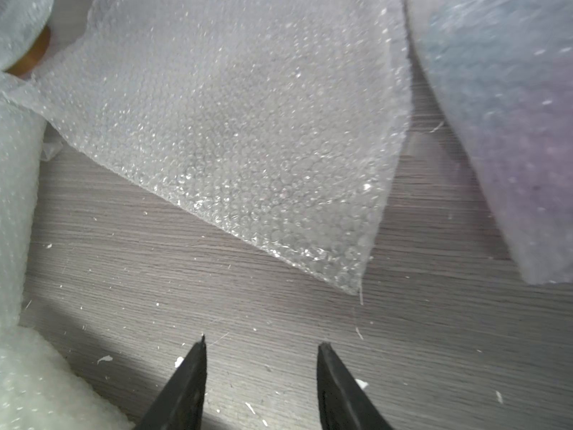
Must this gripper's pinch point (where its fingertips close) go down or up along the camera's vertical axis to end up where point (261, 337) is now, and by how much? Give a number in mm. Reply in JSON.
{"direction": "down", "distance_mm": 37}

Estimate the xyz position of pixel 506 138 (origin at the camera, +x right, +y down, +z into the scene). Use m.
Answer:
(0.116, -0.038, 0.139)

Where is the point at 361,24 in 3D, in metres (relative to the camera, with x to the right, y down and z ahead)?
(0.062, -0.150, 0.210)

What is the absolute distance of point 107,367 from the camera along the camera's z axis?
0.201 m

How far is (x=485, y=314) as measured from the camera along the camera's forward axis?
0.542 ft

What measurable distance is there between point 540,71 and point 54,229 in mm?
405

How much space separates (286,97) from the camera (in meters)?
0.211

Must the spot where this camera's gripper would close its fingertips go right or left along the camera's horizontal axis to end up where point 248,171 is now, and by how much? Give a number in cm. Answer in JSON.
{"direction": "left", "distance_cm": 2.7}

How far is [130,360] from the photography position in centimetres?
19.9

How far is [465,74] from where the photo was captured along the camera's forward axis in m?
0.159

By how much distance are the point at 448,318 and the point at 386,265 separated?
0.154 feet

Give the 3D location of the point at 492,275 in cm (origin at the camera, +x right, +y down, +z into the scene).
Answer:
(13.4, 3.7, 16.9)

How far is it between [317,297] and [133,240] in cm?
18.1

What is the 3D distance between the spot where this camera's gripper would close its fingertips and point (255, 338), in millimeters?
100

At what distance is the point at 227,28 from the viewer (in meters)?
0.241

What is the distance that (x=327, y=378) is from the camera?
81 mm

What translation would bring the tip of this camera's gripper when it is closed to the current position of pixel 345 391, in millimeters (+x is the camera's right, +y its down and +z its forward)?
(25, -3, -22)

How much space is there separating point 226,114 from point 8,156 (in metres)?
0.216

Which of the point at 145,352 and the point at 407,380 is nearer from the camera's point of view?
the point at 407,380

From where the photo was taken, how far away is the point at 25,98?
0.233m

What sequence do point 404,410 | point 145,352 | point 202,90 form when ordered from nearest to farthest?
point 404,410 → point 145,352 → point 202,90

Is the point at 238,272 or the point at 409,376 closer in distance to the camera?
the point at 409,376

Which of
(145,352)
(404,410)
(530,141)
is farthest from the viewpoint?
(145,352)

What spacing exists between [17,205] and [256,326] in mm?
260

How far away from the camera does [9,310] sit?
202 mm

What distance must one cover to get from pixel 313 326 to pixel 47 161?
1.148ft

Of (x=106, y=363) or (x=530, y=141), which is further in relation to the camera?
(x=106, y=363)
